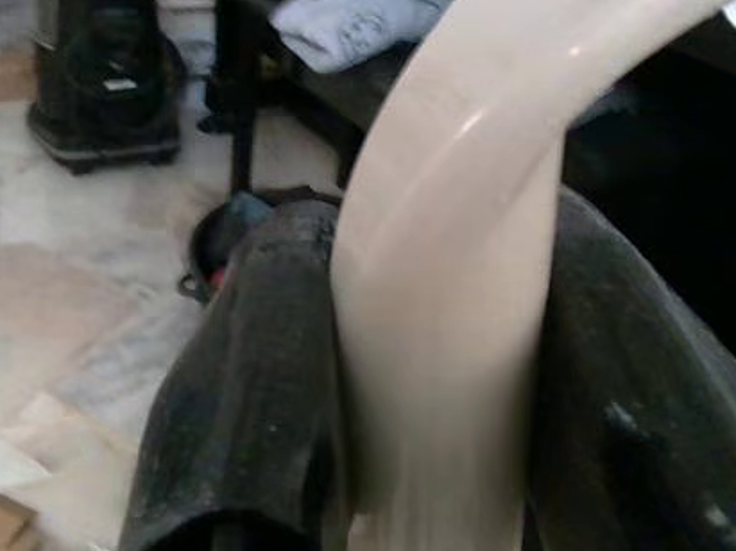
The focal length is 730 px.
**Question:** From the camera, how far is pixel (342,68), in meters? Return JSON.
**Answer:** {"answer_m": 0.896}

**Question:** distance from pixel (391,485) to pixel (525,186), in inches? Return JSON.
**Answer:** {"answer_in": 1.4}

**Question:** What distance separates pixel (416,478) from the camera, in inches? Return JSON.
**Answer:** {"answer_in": 3.0}

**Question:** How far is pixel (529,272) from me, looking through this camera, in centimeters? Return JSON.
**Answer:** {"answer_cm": 6.4}

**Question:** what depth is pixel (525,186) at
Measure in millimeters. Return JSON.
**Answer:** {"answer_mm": 61}

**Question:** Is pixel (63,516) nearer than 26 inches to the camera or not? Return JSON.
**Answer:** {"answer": false}

